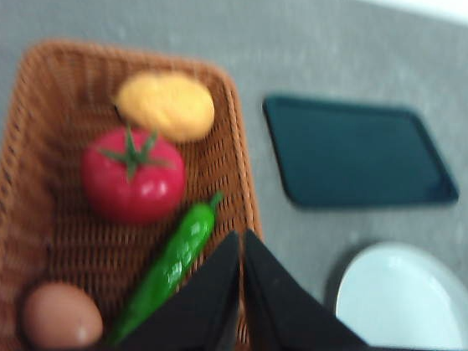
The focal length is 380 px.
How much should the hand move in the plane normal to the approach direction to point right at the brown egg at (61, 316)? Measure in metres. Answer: Left 0.118 m; down 0.118 m.
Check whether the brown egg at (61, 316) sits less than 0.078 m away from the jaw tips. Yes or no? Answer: No.
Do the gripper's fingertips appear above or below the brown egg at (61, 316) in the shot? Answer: Above.
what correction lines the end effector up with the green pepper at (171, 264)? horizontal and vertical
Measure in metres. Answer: Left 0.057 m; down 0.119 m.
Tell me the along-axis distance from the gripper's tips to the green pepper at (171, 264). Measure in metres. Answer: 0.146 m.
